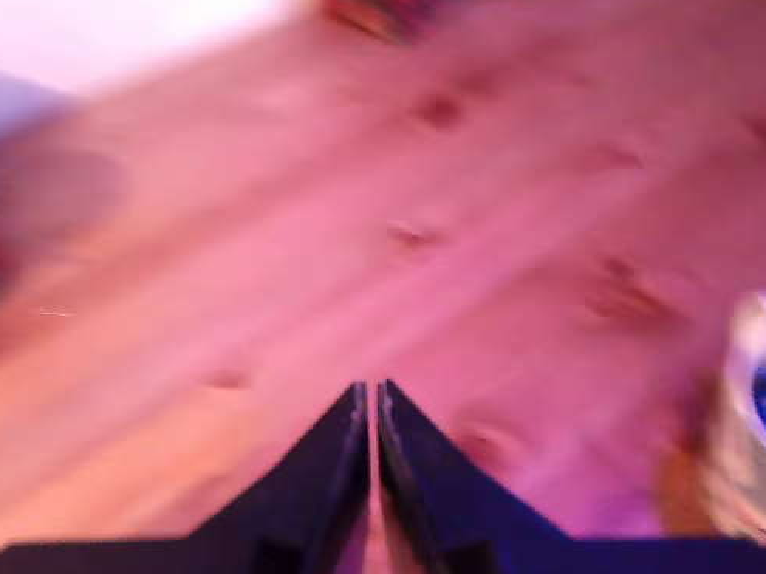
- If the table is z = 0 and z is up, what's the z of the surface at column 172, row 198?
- It's 0 mm up.
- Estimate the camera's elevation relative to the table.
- It's 322 mm up.
